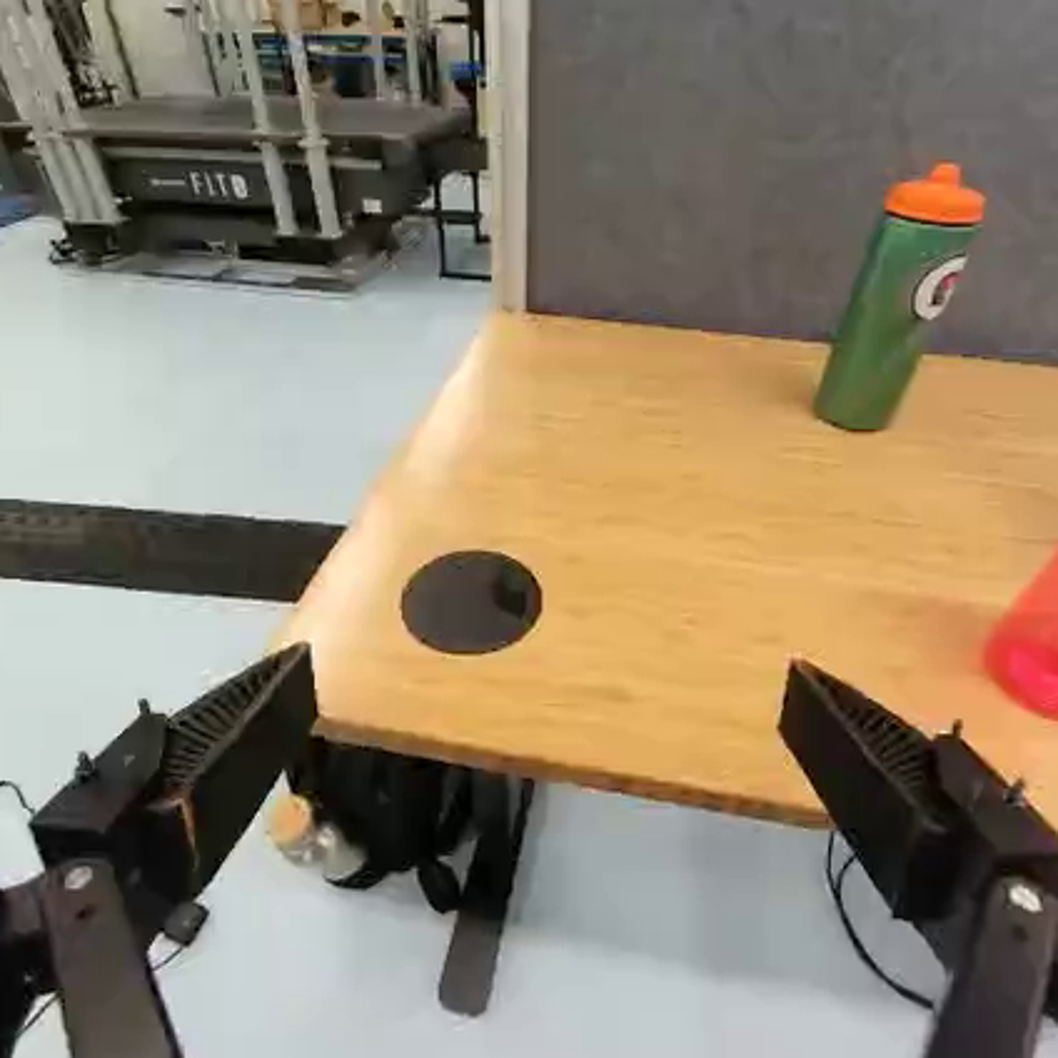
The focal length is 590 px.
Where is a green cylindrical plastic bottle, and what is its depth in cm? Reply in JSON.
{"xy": [931, 220], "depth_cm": 45.3}
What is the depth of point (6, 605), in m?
1.283
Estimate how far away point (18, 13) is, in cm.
214.2
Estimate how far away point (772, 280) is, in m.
0.727
